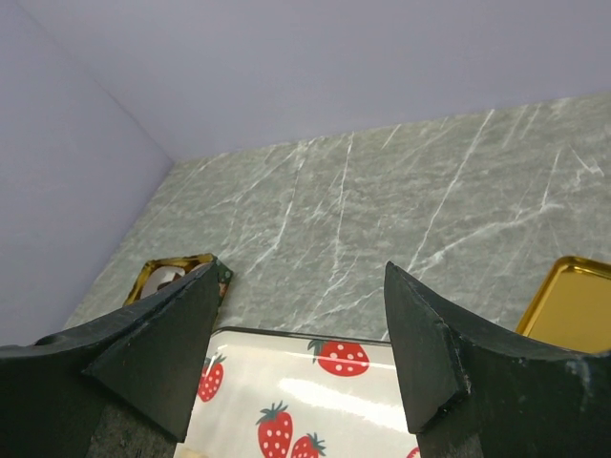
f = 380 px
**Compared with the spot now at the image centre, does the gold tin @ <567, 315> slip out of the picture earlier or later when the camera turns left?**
earlier

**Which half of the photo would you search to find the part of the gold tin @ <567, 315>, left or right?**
right

